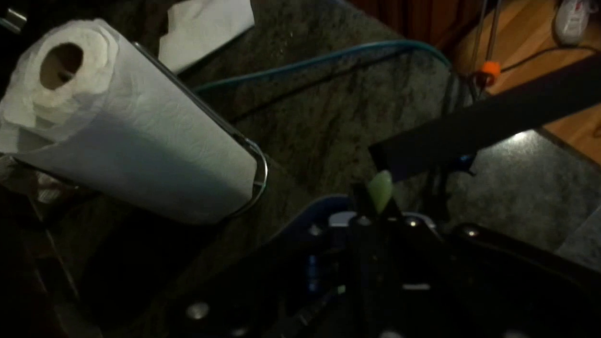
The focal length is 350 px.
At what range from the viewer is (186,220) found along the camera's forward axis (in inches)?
19.05

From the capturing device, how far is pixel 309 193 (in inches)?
19.06

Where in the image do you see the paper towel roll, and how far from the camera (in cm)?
(151, 134), 32.8 cm

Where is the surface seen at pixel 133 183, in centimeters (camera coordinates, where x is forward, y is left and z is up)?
(36.0, 17.0, -1.4)

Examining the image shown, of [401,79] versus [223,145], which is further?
[401,79]

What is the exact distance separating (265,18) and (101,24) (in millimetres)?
354

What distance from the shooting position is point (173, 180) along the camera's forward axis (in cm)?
37.9

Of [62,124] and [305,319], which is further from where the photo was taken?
[62,124]

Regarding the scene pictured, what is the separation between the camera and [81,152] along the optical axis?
30.6 centimetres

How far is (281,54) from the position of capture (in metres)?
0.575

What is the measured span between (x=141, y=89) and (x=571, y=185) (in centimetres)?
45.3

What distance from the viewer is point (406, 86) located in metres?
0.489

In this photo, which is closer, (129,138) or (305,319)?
(305,319)

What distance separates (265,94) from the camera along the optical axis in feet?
1.831

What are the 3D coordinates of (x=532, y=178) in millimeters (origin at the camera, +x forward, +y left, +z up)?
(402, -266, -11)

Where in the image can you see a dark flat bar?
[486,118]

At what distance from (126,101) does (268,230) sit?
0.258m

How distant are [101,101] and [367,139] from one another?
0.321 m

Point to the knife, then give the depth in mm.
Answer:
(380, 187), 158 mm

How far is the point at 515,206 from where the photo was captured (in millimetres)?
399
